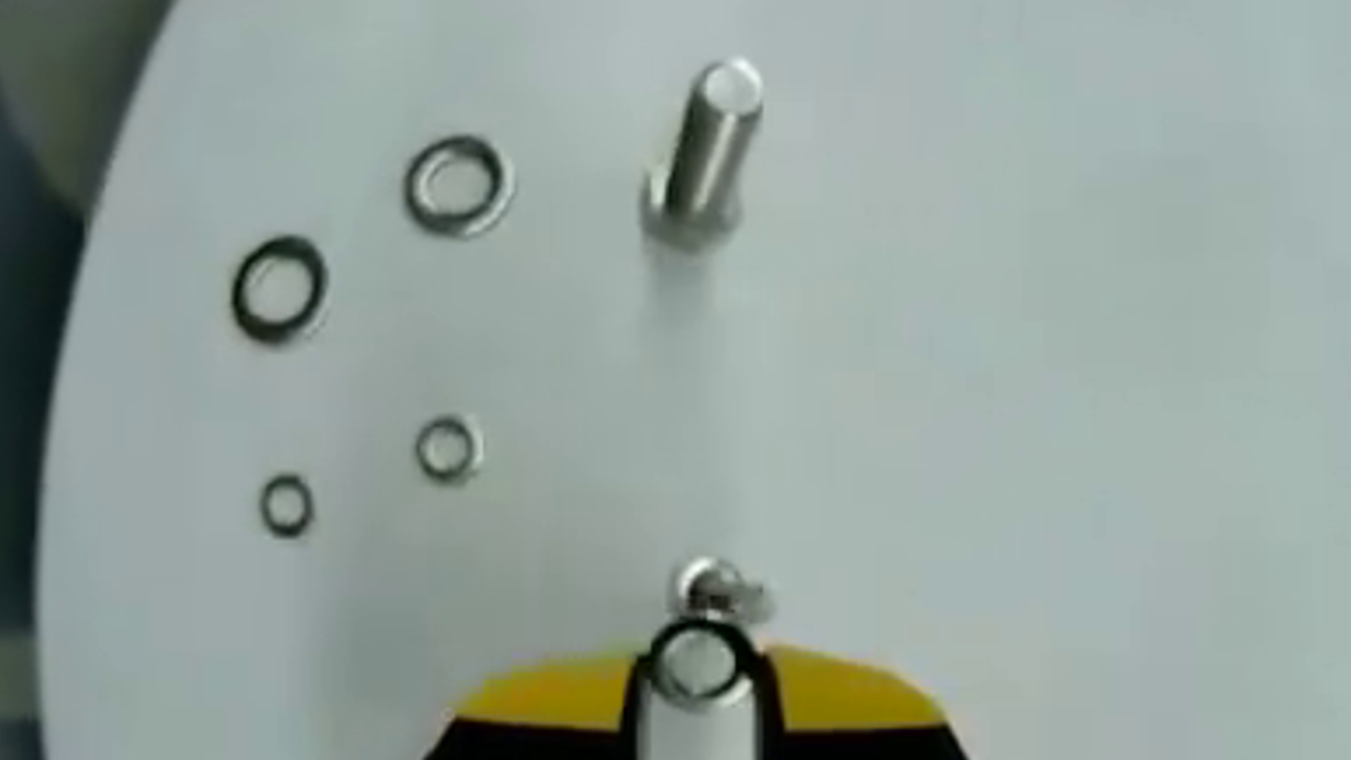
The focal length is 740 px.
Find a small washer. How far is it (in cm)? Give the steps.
Location: (460, 148)
Endpoints: (420, 225), (495, 150)
Span in the image = √((495 − 420)² + (225 − 150)²) = 106 px
Physical span ≈ 3.4 cm
Depth = focal length × physical span ÷ span in the image = 740 × 3.4 ÷ 106 = 23.7 cm
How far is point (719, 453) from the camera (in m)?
0.214
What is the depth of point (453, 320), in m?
0.215
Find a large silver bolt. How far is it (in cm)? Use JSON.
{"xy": [694, 194], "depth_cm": 21.1}
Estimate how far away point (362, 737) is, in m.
0.174
